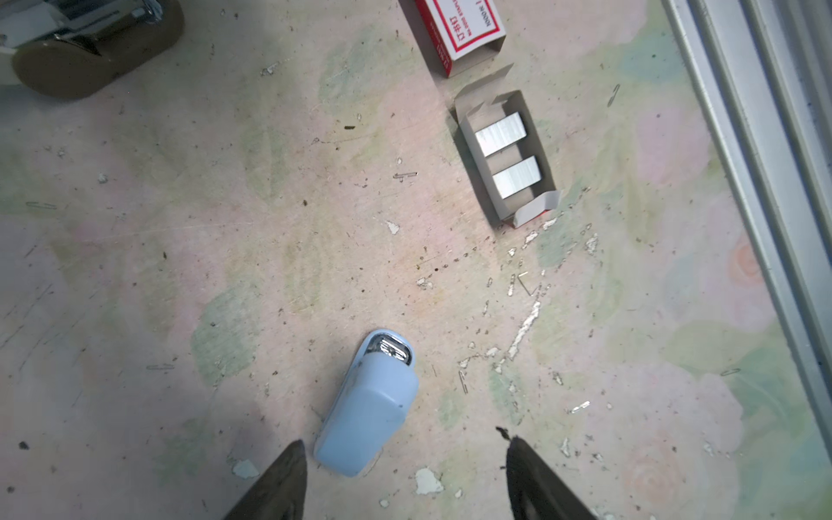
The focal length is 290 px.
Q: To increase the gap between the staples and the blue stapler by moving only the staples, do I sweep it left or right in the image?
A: Right.
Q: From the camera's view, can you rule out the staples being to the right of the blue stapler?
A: No.
